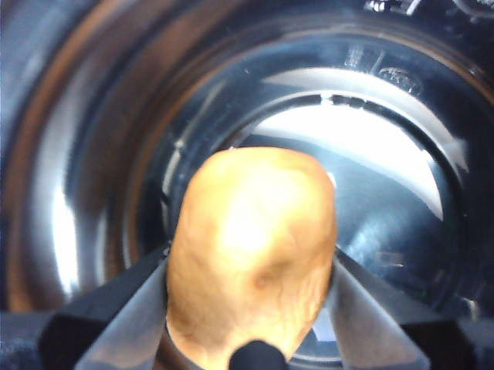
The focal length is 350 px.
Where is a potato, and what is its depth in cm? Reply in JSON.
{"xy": [252, 247], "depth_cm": 9.5}
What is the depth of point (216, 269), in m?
0.097
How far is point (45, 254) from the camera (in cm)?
13.3
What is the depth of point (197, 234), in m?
0.100
